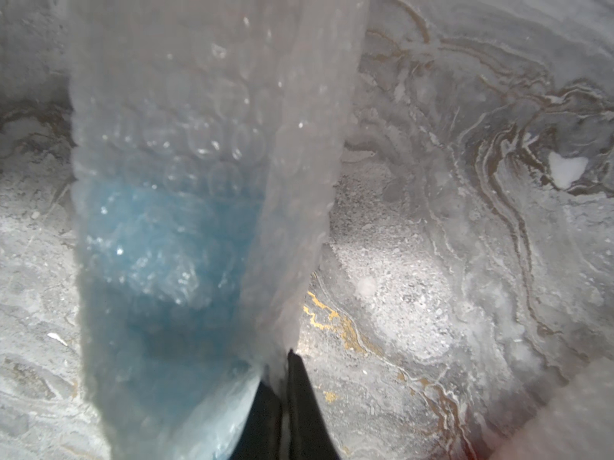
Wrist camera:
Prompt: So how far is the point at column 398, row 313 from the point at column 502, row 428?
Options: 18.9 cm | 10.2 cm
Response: 10.2 cm

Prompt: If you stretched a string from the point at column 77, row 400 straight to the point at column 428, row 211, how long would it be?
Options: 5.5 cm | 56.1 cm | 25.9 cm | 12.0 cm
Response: 25.9 cm

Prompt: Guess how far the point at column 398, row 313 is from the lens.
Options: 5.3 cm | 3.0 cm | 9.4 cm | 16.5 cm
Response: 16.5 cm

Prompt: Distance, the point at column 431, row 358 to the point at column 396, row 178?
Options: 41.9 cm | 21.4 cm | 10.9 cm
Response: 10.9 cm

